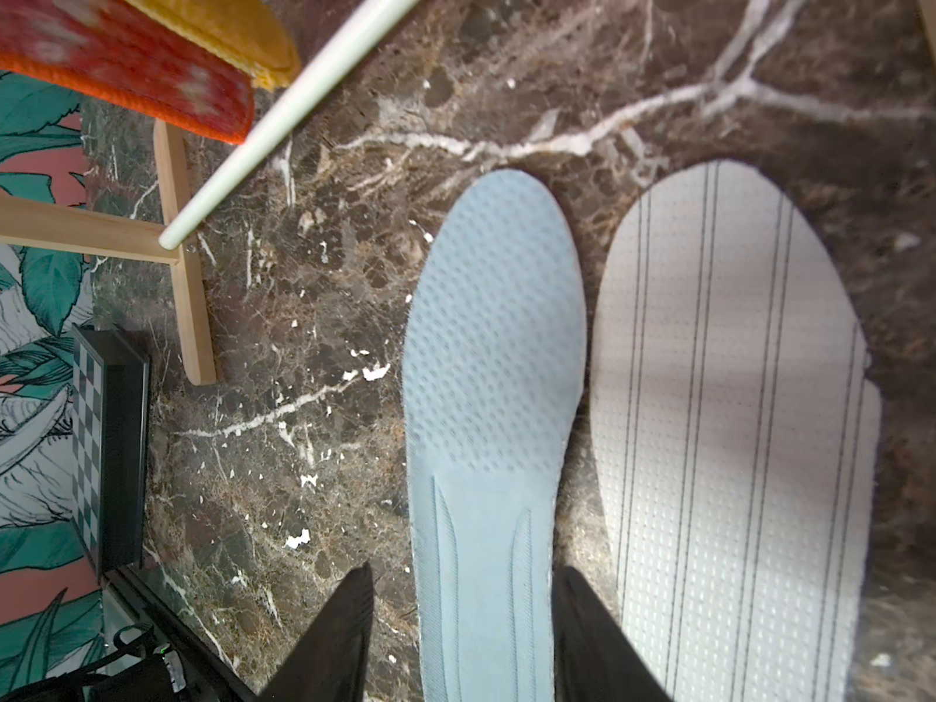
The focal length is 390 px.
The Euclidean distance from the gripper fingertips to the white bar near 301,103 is 222 mm.
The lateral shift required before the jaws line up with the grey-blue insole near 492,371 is 13 mm right.
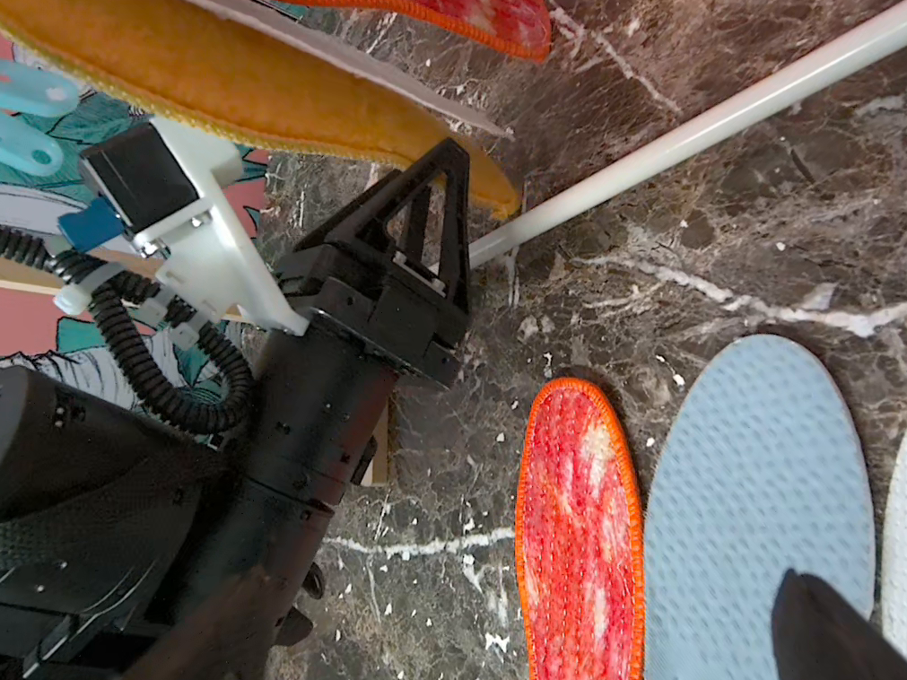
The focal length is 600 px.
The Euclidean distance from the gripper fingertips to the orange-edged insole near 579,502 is 196 mm.
